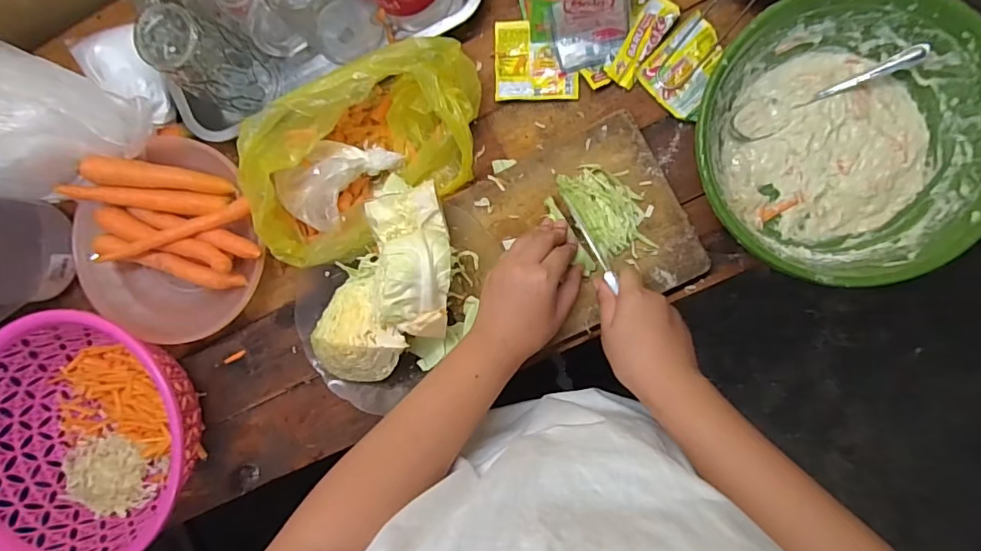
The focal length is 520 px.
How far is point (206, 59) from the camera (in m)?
0.473
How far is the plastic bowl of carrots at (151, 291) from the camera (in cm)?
55.6
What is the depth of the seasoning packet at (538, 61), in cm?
53.0
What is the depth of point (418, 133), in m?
0.453
